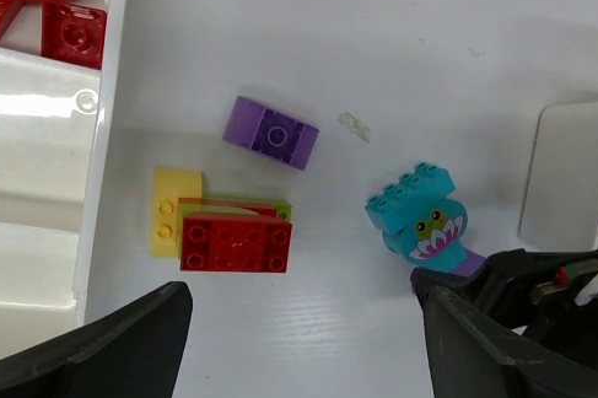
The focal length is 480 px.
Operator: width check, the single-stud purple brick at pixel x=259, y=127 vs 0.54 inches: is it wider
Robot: Yes.
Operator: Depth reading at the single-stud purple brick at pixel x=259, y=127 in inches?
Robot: 12.8
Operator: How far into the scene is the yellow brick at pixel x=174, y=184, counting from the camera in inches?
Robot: 12.6
